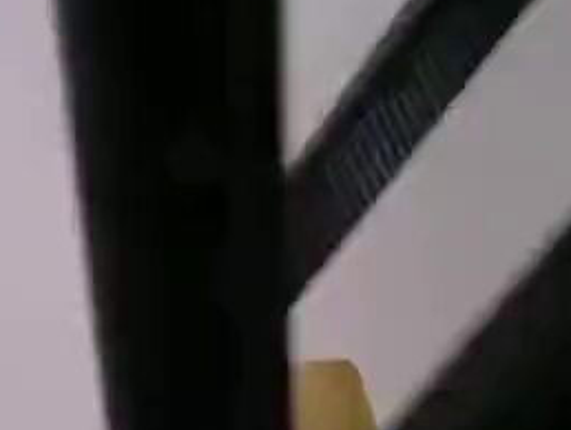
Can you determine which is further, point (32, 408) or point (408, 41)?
point (32, 408)

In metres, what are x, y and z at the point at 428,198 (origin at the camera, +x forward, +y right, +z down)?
(0.242, 0.039, -0.004)

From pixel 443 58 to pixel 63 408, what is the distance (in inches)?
8.21

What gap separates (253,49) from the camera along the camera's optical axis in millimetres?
37

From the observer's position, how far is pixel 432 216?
24.1cm

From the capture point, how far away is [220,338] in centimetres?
4.1

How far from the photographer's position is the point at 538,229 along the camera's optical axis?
228 mm

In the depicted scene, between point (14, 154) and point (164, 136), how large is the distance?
0.952 ft

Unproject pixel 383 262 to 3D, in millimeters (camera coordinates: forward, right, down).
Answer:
(242, 27, 14)

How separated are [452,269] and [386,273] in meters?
0.018

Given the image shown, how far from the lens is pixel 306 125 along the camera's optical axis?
0.266 m

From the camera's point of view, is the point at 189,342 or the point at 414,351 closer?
the point at 189,342

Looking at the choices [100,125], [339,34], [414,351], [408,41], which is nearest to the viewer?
[100,125]

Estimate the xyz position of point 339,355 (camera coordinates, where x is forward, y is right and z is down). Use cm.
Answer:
(24.0, 1.5, 3.9)

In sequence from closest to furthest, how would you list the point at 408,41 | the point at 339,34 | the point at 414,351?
the point at 408,41
the point at 414,351
the point at 339,34

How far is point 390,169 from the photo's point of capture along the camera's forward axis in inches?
4.18

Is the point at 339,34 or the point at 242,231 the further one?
the point at 339,34

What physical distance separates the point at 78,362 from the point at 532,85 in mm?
160

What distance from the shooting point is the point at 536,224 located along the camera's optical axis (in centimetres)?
22.8

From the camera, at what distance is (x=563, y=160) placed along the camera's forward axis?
0.755ft

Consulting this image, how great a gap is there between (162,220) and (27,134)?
11.33 inches

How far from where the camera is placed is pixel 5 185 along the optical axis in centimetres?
31.0
